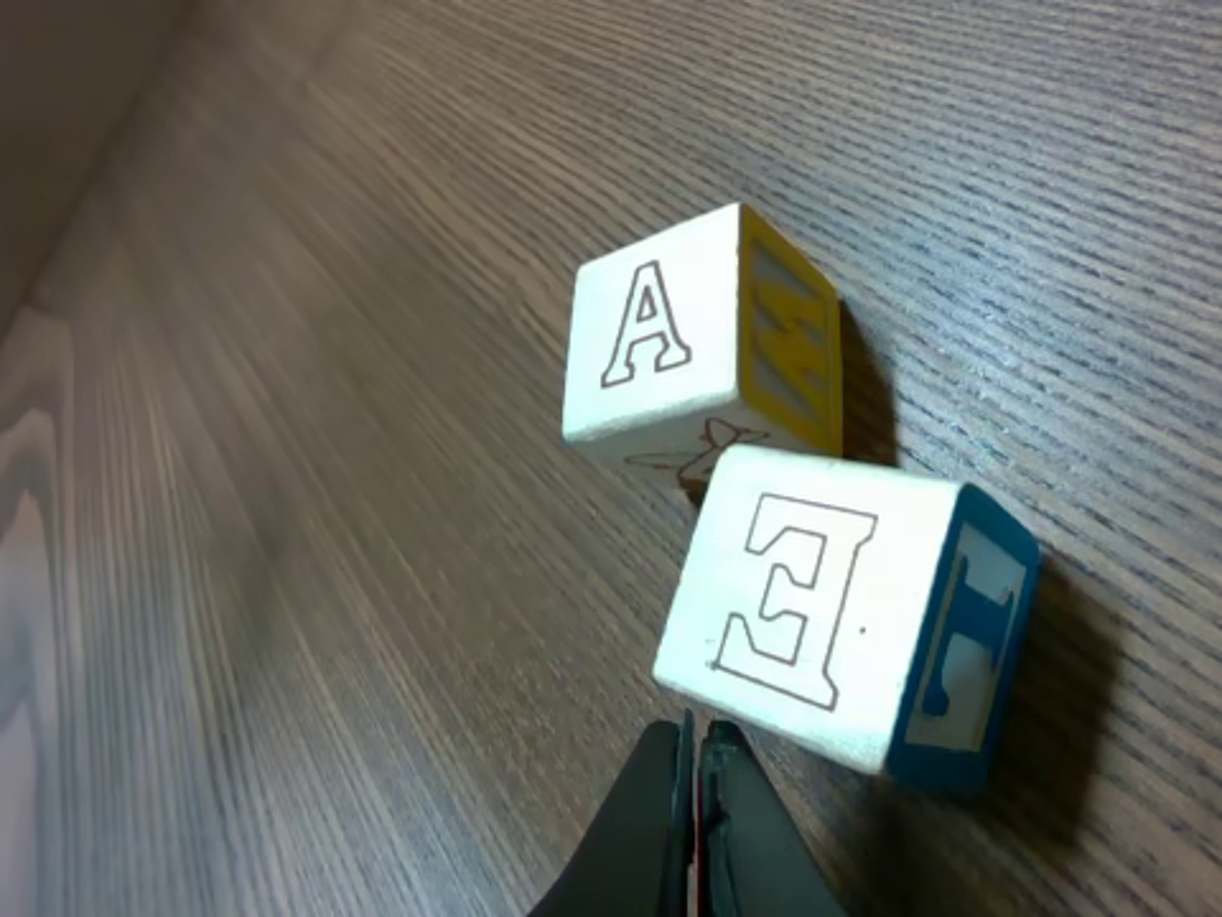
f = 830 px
Question: Please work out how wide the cube at <859, 576> is. Measure in cm.
Answer: around 4.1 centimetres

Question: depth from camera for the cube at <859, 576>
Measure in cm.
Answer: around 8.4 centimetres

